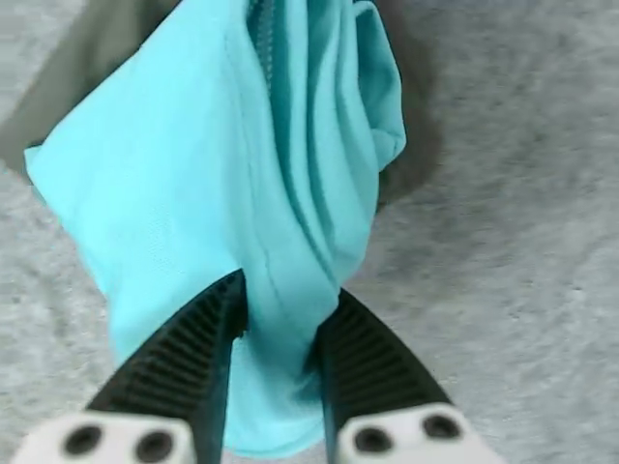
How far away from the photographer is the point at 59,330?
0.257 metres

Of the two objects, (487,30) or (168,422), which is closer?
(168,422)

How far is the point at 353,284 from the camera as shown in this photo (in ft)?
0.770

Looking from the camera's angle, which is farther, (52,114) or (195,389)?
(52,114)

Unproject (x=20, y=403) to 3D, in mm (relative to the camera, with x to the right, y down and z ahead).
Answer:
(-180, 112, 278)

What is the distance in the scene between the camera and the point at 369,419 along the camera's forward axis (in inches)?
3.16

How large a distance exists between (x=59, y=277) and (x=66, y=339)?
4.0 centimetres

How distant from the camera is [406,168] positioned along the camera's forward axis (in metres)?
0.214

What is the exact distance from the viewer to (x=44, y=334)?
0.259 meters

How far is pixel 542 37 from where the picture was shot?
0.193 m

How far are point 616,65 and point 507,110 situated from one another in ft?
0.160

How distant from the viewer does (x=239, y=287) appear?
0.406 feet

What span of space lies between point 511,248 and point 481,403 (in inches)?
3.69

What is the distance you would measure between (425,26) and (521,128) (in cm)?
6.5

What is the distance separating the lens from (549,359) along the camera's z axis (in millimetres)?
238

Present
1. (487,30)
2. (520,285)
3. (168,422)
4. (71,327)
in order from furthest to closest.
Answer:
(71,327)
(520,285)
(487,30)
(168,422)

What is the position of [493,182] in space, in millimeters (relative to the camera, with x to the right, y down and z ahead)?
(92, -21, 214)

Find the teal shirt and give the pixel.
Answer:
(203, 165)
